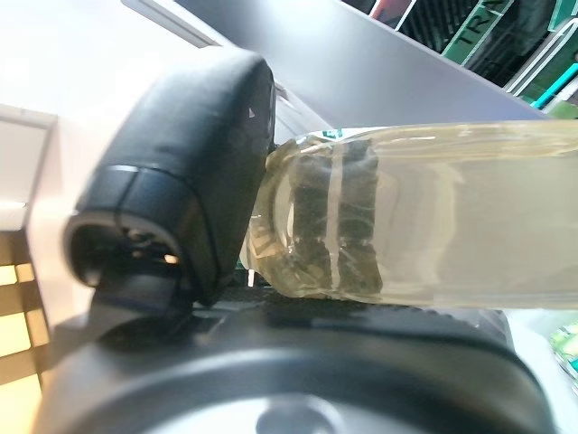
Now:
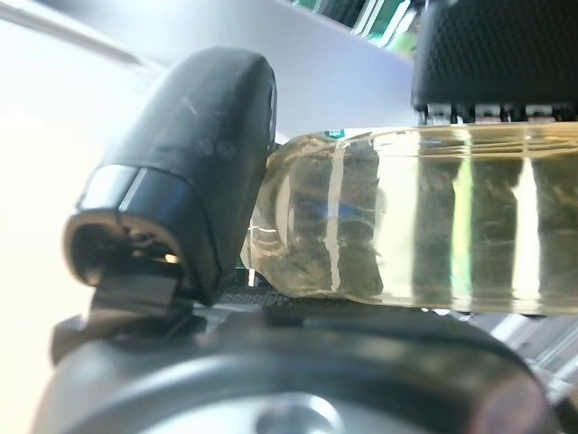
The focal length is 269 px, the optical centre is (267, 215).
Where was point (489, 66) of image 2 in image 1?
out of view
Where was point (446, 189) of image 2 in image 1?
moved
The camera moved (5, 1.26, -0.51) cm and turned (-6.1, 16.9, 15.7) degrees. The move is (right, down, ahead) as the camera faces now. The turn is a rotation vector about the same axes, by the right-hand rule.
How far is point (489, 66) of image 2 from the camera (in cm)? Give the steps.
Same point in image 1: out of view, so can't triangulate
Depth by eye ≈ 12.3 cm
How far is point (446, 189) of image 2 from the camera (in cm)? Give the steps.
Same point in image 1: it moved, so can't triangulate
Depth by eye ≈ 7.9 cm
